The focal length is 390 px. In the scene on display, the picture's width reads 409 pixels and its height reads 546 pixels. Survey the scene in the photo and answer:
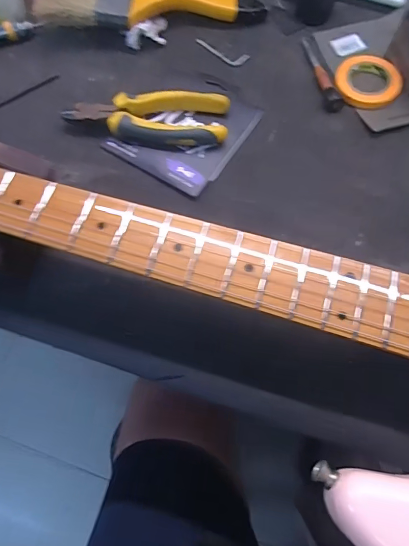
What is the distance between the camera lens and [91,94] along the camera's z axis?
15.72 inches

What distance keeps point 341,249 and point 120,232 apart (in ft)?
0.598

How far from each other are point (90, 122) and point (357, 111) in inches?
9.90

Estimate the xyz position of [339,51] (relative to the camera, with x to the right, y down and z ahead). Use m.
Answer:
(0.140, -0.230, 0.407)

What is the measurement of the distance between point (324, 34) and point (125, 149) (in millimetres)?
247

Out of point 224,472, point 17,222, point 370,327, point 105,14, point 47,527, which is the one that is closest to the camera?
point 370,327

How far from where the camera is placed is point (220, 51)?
0.407m

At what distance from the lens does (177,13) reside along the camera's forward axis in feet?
1.399

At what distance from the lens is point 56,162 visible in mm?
362

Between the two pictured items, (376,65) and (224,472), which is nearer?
(376,65)

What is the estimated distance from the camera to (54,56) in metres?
0.410

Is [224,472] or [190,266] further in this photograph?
[224,472]

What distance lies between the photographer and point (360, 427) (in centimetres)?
28.7

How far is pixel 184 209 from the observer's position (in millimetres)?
334

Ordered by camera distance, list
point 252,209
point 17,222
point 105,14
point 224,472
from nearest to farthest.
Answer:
point 17,222, point 252,209, point 105,14, point 224,472

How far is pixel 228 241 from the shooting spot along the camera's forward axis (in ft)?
0.851

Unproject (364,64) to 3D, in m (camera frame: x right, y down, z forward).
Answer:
(0.160, -0.208, 0.391)

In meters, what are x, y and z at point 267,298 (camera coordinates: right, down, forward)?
(0.040, 0.016, 0.246)

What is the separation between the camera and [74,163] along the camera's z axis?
36.1cm

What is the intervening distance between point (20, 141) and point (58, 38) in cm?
13.4

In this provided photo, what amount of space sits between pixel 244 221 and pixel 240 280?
0.321 ft

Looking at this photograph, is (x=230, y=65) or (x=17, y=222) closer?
(x=17, y=222)

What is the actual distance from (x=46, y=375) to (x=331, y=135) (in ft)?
3.182
